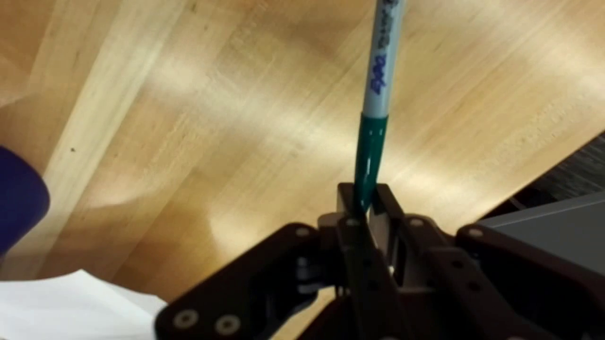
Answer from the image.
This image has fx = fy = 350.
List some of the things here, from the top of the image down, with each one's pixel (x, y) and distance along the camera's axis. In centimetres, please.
1. dark blue cup: [24, 196], 22.4 cm
2. white paper: [79, 305], 28.5 cm

